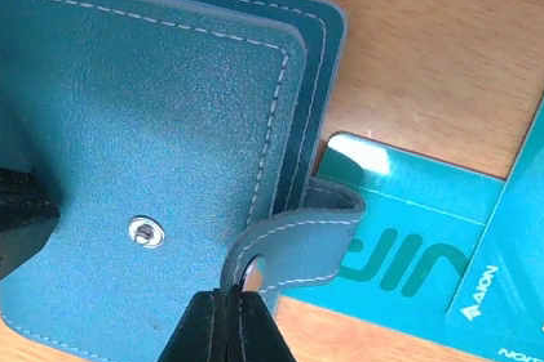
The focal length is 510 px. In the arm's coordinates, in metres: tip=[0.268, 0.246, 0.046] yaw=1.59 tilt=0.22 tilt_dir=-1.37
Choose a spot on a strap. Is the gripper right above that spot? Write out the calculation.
Strap: pixel (294, 242)
Going straight down, the gripper lands at: (240, 266)
Gap right in the picture ≈ 0.011 m
Gap up in the picture ≈ 0.007 m
Picture right, in the arm's axes = (cos(yaw), sin(yaw)) = (cos(1.59), sin(1.59)) = (-0.019, 1.000)
Picture up, in the arm's axes = (-sin(yaw), cos(yaw)) = (-1.000, -0.019)
Move = gap right * picture right + gap up * picture up = 0.011 * (-0.019, 1.000) + 0.007 * (-1.000, -0.019) = (-0.007, 0.011) m
New position = tip + move = (0.268, 0.246) + (-0.007, 0.011) = (0.261, 0.257) m
Distance to move = sqrt((-0.007)^2 + 0.011^2) = 0.013 m
Lined up (within 0.02 m)? 0.013 < 0.02, so yes
